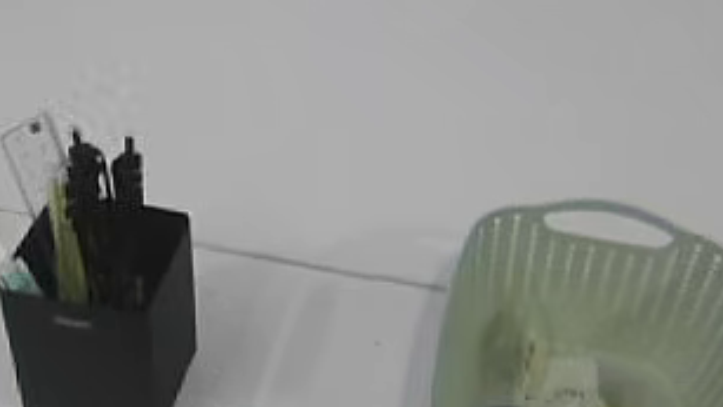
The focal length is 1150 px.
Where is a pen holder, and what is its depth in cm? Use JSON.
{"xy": [100, 368], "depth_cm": 57.1}
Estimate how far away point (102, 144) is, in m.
0.789
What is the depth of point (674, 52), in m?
0.901
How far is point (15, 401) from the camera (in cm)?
62.4
